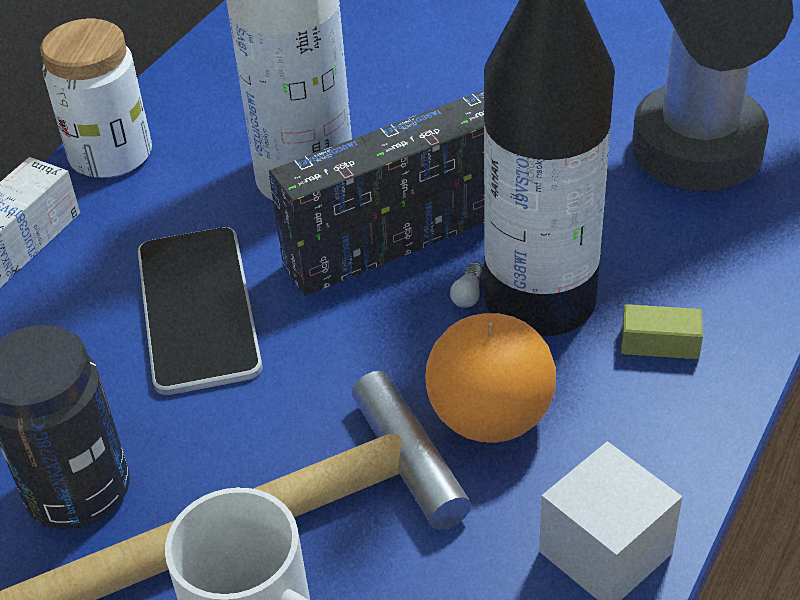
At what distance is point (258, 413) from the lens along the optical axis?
84.0 cm

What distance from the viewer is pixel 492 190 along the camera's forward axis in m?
0.813

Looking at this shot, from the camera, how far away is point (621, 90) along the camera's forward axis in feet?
3.488

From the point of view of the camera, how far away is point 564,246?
82.0 centimetres

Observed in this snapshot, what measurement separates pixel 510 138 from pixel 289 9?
0.626 ft

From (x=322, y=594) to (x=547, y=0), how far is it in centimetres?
35.2

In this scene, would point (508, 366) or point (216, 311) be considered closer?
point (508, 366)

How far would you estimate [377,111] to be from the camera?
105.9 centimetres

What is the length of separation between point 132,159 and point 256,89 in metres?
0.144

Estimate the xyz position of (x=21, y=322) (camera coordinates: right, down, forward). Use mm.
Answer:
(-260, 15, 909)

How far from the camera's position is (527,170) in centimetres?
77.9

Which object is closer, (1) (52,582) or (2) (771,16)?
(1) (52,582)

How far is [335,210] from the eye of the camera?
0.876 m

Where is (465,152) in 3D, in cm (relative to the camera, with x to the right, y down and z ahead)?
(4.5, -10.1, 90.2)

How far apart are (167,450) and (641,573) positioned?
29.9 cm

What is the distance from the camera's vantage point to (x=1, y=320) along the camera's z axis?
91.1 cm

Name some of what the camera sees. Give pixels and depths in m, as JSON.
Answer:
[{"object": "block", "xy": [608, 523], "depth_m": 0.704}, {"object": "jar", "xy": [58, 429], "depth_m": 0.717}]
